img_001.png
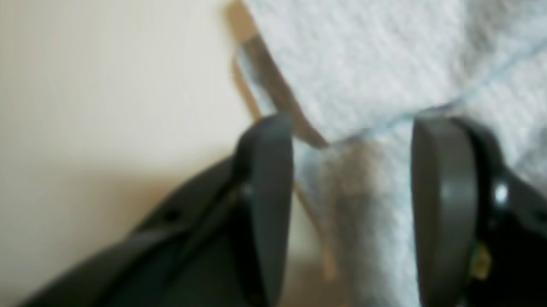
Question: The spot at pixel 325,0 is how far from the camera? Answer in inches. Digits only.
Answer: 5.5

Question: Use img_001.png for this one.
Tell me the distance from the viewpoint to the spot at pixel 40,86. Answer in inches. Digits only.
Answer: 10.0

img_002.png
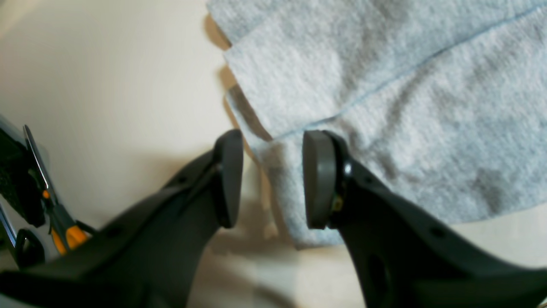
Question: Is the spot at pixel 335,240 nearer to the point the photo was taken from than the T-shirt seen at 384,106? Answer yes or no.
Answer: no

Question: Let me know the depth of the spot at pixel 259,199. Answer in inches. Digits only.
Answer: 7.8

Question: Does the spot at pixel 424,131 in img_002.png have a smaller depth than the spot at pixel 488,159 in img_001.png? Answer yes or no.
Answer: no

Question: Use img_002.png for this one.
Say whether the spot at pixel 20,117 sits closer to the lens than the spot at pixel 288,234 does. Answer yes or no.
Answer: no

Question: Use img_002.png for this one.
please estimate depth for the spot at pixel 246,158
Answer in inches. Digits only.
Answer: 7.5

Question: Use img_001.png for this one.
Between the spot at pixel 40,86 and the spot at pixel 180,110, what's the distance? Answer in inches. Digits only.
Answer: 3.4

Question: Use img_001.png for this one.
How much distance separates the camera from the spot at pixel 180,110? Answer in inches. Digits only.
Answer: 8.3

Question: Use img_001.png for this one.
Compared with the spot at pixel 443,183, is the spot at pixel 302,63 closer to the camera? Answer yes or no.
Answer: no

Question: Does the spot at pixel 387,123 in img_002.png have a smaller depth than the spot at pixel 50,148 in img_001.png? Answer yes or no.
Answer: yes

